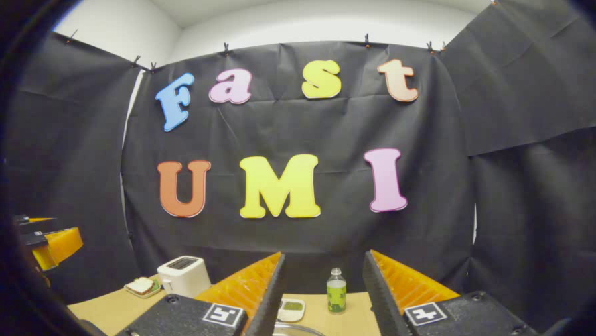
1. Report the depth value at point 299,92. Use a full sentence.
Seen from the camera, point 299,92 lies at a depth of 101.3 cm.
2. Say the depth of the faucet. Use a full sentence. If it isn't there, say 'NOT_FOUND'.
NOT_FOUND
3. Where in the image do you see the small green bottle, and how far from the camera (in cm)? If it isn't there, say 'NOT_FOUND'.
337,292, 55.8 cm
